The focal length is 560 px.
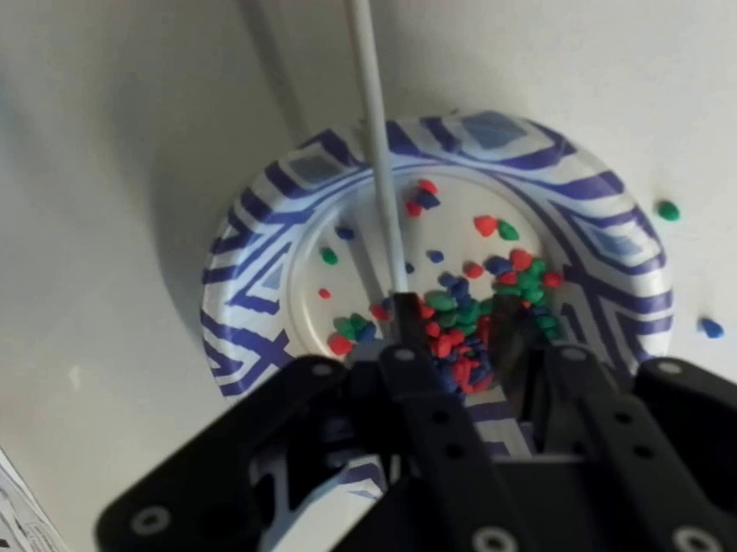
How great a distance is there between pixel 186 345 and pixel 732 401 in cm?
18.8

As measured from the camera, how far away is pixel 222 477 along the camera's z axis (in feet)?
0.300

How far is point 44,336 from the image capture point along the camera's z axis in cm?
23.3

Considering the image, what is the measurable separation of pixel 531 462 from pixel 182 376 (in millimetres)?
178

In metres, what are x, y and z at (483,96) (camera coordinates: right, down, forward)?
(0.036, -0.057, 0.180)

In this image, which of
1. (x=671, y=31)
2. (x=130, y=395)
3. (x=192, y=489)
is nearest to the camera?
(x=192, y=489)

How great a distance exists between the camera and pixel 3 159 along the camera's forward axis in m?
0.197

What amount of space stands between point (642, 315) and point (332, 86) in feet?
0.392

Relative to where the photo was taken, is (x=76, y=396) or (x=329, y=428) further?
(x=76, y=396)

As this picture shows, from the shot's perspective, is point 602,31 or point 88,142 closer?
point 602,31

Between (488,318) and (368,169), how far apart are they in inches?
3.15

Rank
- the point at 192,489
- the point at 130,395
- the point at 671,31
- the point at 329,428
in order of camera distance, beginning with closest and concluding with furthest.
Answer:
the point at 192,489 → the point at 329,428 → the point at 671,31 → the point at 130,395

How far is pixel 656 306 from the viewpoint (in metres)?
0.171

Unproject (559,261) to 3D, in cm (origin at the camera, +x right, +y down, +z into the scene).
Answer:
(6.6, -0.5, 19.8)

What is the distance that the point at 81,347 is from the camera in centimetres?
23.5

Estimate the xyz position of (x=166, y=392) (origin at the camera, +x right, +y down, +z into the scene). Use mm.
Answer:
(-88, 51, 244)

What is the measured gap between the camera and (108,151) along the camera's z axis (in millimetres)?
194

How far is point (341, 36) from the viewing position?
173 millimetres

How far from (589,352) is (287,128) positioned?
116 mm

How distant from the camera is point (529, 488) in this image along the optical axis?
91mm

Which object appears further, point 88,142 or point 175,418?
point 175,418

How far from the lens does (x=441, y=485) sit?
80 mm
